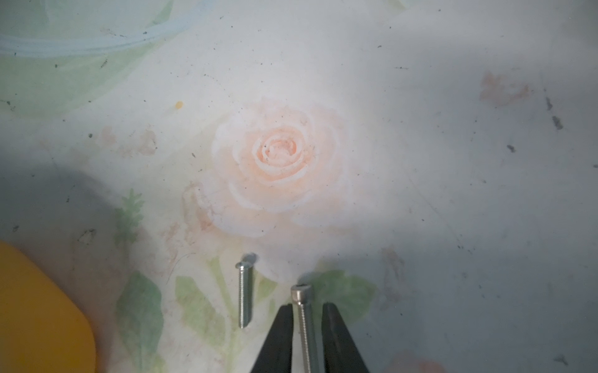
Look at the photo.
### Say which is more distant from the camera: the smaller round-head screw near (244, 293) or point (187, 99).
point (187, 99)

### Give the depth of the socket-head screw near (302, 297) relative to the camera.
0.120 meters

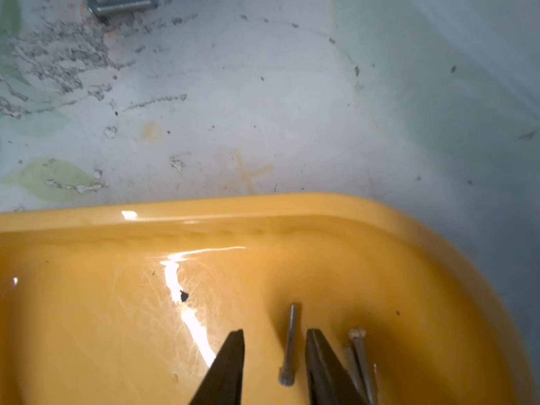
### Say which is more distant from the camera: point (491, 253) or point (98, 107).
point (98, 107)

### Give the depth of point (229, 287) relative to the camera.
0.124 meters

